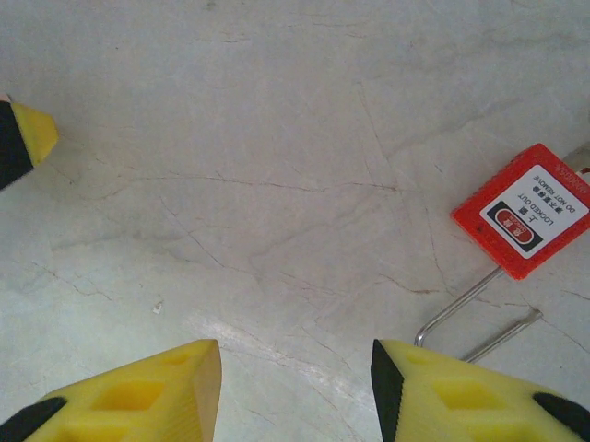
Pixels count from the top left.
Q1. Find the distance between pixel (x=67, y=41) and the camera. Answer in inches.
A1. 9.6 inches

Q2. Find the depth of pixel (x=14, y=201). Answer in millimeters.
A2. 263 millimeters

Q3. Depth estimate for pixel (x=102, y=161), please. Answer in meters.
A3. 0.238 meters

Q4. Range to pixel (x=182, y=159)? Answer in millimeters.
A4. 220 millimeters

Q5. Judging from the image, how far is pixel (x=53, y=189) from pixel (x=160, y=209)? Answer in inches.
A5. 3.6 inches

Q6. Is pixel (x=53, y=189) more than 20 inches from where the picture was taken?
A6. no

